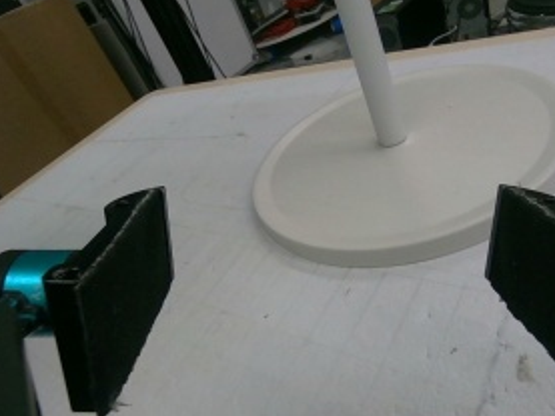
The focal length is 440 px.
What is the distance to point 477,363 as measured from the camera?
0.17 meters

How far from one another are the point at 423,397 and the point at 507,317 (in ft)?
0.16

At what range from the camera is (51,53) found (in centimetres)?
187.4

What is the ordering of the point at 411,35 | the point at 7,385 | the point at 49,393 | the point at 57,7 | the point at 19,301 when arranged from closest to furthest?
the point at 7,385, the point at 19,301, the point at 49,393, the point at 411,35, the point at 57,7

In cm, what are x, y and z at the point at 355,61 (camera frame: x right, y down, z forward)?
(4.7, -8.9, 25.9)

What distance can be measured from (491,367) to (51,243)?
1.263ft

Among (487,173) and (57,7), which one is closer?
(487,173)

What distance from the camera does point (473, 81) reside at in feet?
1.00

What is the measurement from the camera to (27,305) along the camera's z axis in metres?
0.07

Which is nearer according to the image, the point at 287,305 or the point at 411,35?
the point at 287,305

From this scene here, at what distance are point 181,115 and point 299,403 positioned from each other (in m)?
0.45

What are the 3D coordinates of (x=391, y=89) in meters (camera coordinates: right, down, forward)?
(0.071, -0.074, 0.267)

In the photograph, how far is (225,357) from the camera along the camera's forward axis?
21.7 cm

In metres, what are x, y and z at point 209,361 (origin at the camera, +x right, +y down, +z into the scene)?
(-0.034, 0.076, 0.219)

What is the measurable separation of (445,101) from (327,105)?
0.11 meters

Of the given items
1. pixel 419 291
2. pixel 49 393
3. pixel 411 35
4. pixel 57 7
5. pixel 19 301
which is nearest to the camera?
pixel 19 301

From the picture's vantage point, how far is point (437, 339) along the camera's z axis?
17.9 centimetres

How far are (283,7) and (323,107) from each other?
2966 millimetres

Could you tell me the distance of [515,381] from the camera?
154 mm

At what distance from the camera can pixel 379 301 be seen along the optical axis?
20.6cm

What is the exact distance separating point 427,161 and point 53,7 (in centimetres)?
209.9

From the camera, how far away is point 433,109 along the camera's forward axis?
0.30 metres

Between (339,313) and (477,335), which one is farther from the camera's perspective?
(339,313)
